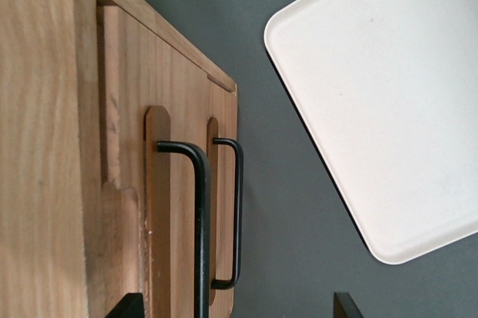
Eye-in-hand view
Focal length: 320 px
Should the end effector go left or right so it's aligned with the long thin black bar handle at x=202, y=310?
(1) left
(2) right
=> 1
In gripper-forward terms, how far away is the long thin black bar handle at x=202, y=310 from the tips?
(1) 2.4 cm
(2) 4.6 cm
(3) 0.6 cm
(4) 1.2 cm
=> 2
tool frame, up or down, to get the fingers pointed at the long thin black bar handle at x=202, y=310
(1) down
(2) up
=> 1
